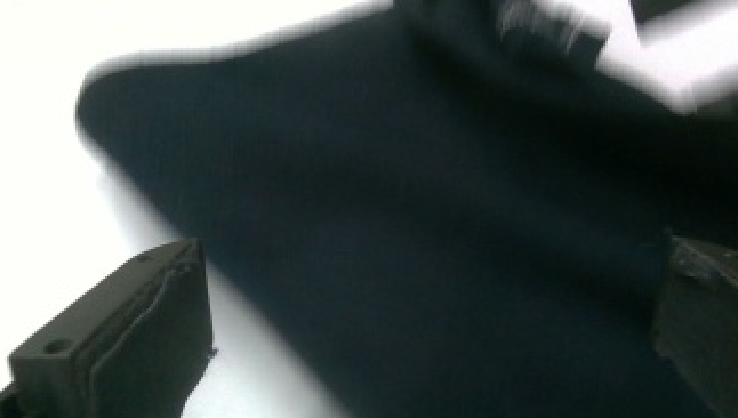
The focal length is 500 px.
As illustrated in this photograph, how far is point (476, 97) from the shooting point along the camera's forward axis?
0.214 meters

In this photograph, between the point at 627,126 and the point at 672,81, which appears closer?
the point at 627,126

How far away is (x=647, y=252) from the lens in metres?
0.172

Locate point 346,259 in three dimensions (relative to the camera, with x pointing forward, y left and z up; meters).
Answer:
(0.164, 0.007, -0.017)

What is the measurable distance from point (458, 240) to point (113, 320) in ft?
0.405

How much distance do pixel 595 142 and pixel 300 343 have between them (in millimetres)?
145

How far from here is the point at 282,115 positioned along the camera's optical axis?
195 mm

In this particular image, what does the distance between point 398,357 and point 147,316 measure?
8.0 cm

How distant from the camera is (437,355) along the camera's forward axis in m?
0.140

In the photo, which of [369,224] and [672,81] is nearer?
[369,224]

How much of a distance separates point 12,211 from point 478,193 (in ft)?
0.587

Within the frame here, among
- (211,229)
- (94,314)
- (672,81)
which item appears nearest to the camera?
(94,314)

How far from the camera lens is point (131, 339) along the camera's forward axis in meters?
0.070

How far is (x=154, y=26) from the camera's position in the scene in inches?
11.29

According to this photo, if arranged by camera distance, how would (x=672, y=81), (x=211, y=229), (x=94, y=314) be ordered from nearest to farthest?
1. (x=94, y=314)
2. (x=211, y=229)
3. (x=672, y=81)

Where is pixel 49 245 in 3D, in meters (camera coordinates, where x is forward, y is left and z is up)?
(0.182, 0.117, -0.013)

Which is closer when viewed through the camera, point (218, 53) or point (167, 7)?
point (218, 53)

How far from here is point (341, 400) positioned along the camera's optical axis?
135 mm

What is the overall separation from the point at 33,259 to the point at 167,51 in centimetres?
13.9

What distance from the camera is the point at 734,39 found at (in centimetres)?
31.0

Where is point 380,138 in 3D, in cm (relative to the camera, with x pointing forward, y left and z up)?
(19.7, -0.5, 2.8)

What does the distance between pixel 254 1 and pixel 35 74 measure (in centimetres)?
13.0

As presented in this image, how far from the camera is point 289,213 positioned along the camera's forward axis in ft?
0.561
